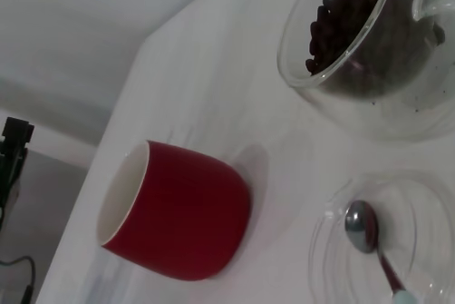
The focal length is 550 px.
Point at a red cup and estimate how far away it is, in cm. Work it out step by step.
Location: (174, 215)
Endpoints: (153, 271), (197, 153)
Span in pixels = √((197 - 153)² + (271 - 153)²) = 126 px
True span ≈ 8.6 cm
Depth = focal length × true span / span in pixels = 550 × 8.6 / 126 = 37.5 cm
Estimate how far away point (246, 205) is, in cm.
40.3
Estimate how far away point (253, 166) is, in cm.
43.1
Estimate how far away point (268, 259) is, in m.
0.357
